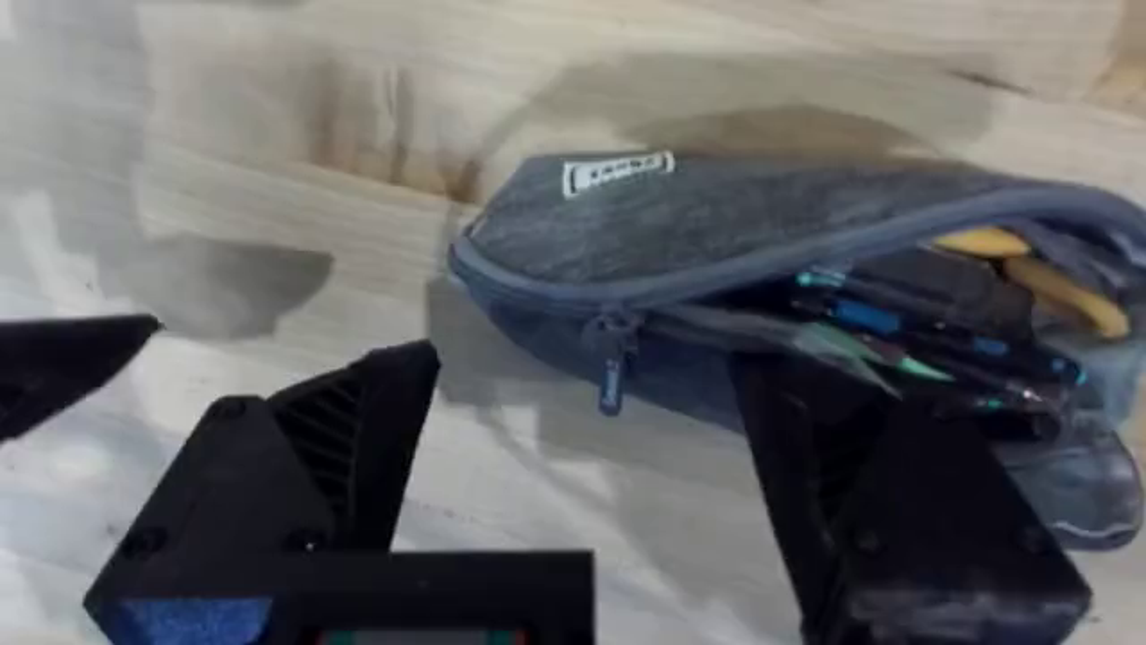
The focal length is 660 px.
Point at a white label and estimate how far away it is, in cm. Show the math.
Pixel: (586, 176)
Edge pixels: (563, 180), (673, 168)
Span in pixels = √((673 − 563)² + (180 − 168)²) = 111 px
Real span ≈ 3.9 cm
Depth = focal length × real span / span in pixels = 660 × 3.9 / 111 = 23.2 cm
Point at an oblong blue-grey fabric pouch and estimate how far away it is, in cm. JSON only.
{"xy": [615, 235], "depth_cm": 21.4}
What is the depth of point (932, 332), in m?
0.228
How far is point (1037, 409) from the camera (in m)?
0.231
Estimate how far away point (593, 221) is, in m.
0.219
